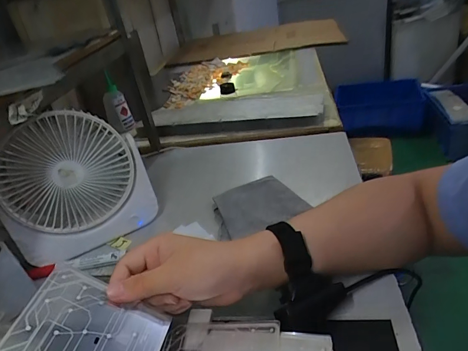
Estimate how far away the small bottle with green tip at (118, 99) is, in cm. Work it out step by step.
Edge pixels: (104, 70), (133, 135)
Actual span ≈ 17.2 cm
Span in the image = √((133 - 104)² + (135 - 70)²) = 71 px
Focal length ≈ 350 px
Depth = focal length · actual span / span in the image = 350 · 17.2 / 71 = 84.8 cm
